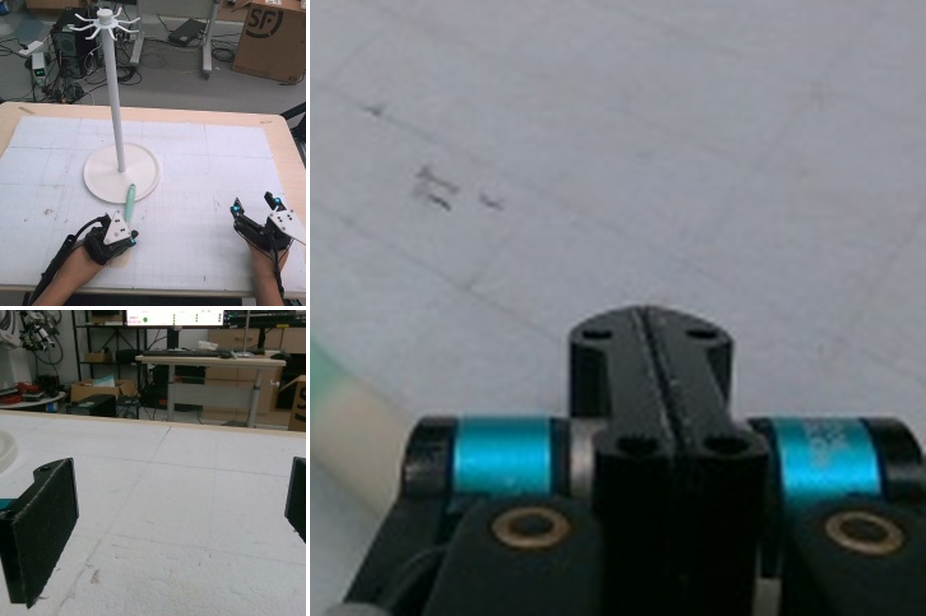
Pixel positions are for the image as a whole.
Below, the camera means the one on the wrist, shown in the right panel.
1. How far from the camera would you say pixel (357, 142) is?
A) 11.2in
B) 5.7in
B
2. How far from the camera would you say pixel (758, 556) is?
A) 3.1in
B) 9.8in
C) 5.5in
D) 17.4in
A
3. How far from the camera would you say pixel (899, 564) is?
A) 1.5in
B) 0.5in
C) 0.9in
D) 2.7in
D
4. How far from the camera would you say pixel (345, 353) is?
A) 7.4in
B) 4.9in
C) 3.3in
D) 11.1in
B
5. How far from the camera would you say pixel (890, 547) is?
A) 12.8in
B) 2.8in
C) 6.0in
B
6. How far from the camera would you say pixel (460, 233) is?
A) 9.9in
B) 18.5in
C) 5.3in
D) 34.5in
C
